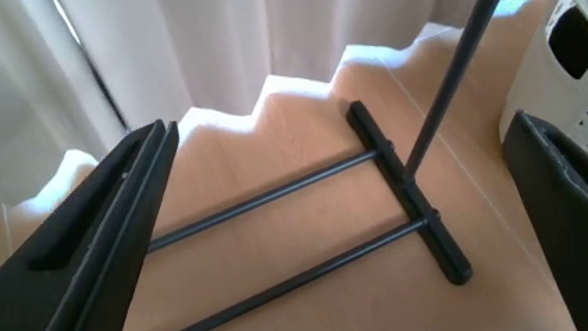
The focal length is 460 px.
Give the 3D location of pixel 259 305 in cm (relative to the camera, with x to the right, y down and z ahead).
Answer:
(-5.8, 23.2, 76.9)

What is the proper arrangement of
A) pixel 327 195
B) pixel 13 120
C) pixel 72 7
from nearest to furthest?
pixel 72 7
pixel 13 120
pixel 327 195

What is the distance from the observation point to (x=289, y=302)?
2.569 ft

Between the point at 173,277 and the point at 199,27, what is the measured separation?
428mm

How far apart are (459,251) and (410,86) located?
0.400 meters

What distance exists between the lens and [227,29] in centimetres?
73.7

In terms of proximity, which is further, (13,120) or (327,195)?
(327,195)

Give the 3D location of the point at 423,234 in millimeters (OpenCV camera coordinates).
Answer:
(236, 125, 833)

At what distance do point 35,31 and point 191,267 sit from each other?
448mm

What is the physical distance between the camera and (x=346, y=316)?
30.38 inches

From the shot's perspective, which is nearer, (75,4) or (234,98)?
(75,4)

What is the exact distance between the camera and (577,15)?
620mm

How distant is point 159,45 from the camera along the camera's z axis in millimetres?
744

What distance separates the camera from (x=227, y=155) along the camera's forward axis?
0.933 metres

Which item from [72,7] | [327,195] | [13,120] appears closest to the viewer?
[72,7]

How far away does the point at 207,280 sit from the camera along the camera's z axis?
2.630ft

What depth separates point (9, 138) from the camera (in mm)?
740

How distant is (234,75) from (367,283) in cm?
44.0

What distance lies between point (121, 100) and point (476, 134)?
0.700m

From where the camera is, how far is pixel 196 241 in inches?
33.05

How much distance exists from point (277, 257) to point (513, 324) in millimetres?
417

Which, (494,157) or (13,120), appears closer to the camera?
(13,120)

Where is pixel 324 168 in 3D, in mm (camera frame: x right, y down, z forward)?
(59, 6, 895)
